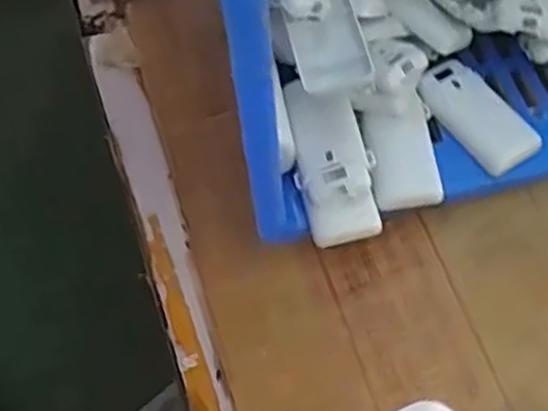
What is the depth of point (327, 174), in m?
0.470
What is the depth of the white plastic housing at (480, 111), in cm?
51.9
